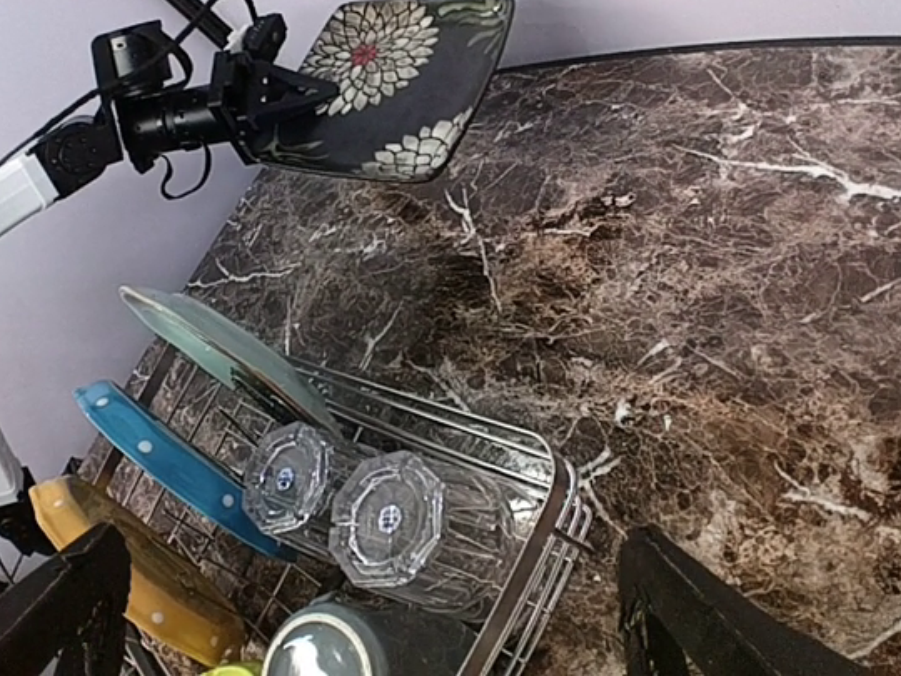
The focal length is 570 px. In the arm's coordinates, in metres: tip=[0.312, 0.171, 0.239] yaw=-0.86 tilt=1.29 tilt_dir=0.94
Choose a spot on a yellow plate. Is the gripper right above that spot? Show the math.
Yellow plate: pixel (176, 605)
Going straight down, the gripper lands at: (660, 629)
Error right in the image: about -0.242 m
Error up in the image: about 0.032 m
Image right, in the arm's axes = (cos(yaw), sin(yaw)) = (cos(-0.86), sin(-0.86)) = (0.652, -0.758)
Image up, in the arm's axes = (-sin(yaw), cos(yaw)) = (0.758, 0.652)
Move = error right * image right + error up * image up = -0.242 * (0.652, -0.758) + 0.032 * (0.758, 0.652) = (-0.134, 0.204) m
Goal = tip + move = (0.312, 0.171) + (-0.134, 0.204) = (0.178, 0.375) m
Distance to move = sqrt((-0.134)^2 + 0.204^2) = 0.244 m
Lined up (within 0.02 m)? 0.244 >= 0.02, so no
